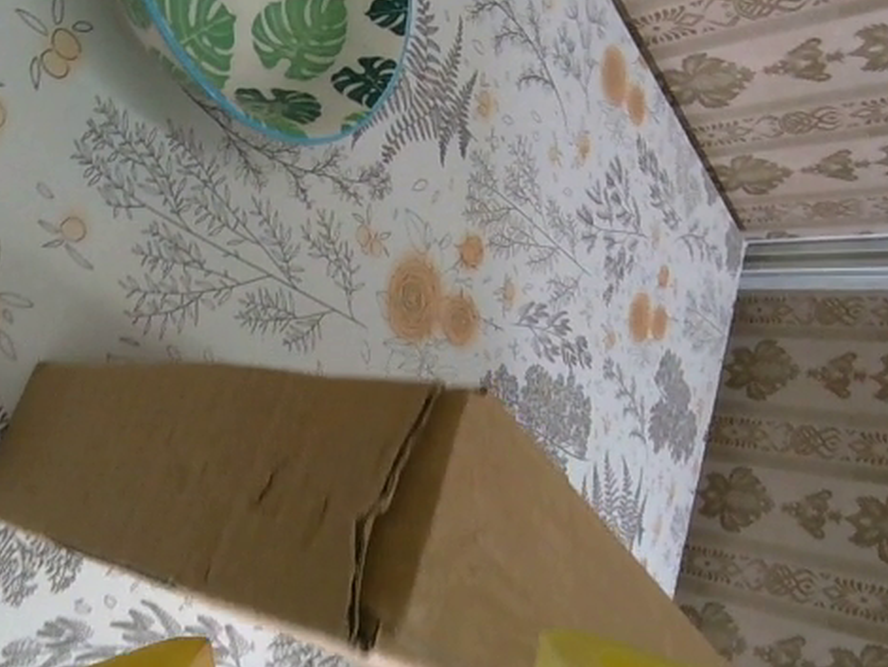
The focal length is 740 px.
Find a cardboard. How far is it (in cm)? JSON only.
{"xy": [384, 520], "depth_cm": 13.4}
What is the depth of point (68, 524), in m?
0.192
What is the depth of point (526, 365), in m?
0.464
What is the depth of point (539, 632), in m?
0.159
